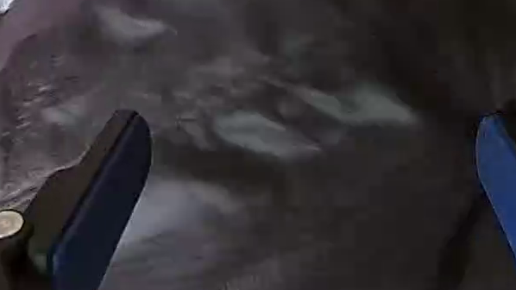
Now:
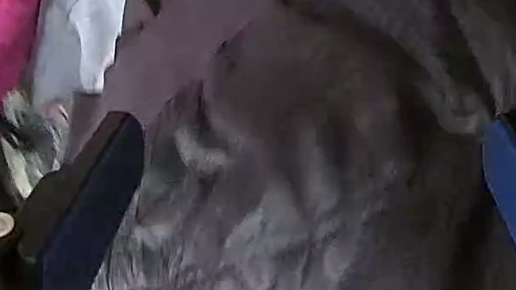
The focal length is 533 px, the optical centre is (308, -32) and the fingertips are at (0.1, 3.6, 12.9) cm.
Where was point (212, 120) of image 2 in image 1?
out of view
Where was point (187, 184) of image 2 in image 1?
[114, 53]
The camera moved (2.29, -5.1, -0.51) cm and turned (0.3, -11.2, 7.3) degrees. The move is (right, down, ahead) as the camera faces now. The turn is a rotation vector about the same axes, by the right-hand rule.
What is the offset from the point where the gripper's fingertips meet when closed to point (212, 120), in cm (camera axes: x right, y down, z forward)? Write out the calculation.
Same point in image 1: out of view, so can't triangulate
Depth ≈ 21.3 cm
Right of the camera ≈ -4.0 cm
Down from the camera ≈ 6.3 cm
Offset = (right, down, depth) − fingertips = (-4.0, 6.3, 21.3) − (0.1, 3.6, 12.9) = (-4.1, 2.7, 8.4) cm
If I closed now, would that point be between the fingertips? no
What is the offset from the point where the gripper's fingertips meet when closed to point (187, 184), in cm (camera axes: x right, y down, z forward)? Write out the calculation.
Same point in image 1: (114, 53)
Lens distortion: too large to triangulate
Depth ≈ 21.2 cm
Right of the camera ≈ -5.2 cm
Down from the camera ≈ 9.3 cm
Offset = (right, down, depth) − fingertips = (-5.2, 9.3, 21.2) − (0.1, 3.6, 12.9) = (-5.3, 5.7, 8.3) cm
If I closed now, would that point be between the fingertips? no
